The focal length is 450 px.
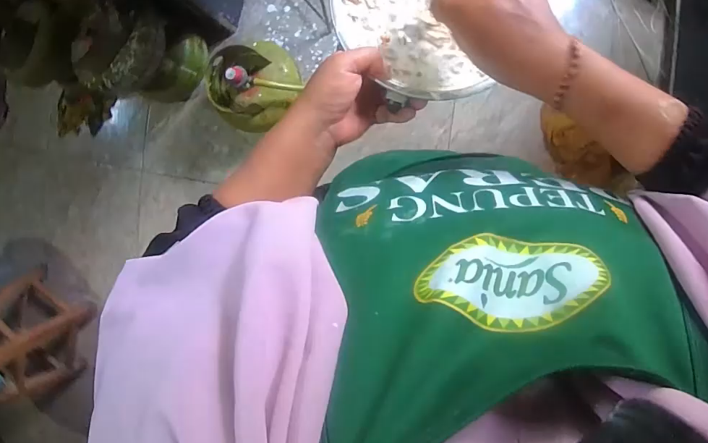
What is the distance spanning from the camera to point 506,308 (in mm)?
228

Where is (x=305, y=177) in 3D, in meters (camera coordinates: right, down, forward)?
(-0.042, -0.037, 0.381)

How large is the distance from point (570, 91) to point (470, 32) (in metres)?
0.085

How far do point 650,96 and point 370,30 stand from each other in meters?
0.249

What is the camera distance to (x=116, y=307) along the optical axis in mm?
297

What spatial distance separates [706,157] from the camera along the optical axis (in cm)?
24.1

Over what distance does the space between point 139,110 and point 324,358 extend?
147.9cm

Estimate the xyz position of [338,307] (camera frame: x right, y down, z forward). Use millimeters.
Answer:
(-8, 43, 221)

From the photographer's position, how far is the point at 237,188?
370mm

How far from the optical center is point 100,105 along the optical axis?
134.7 cm

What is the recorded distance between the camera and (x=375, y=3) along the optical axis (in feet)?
1.241

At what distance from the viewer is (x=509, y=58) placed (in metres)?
0.289

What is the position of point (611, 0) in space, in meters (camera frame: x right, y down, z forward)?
(0.835, -0.726, 1.156)

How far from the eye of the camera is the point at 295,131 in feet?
1.178

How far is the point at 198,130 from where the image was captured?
1.388 m
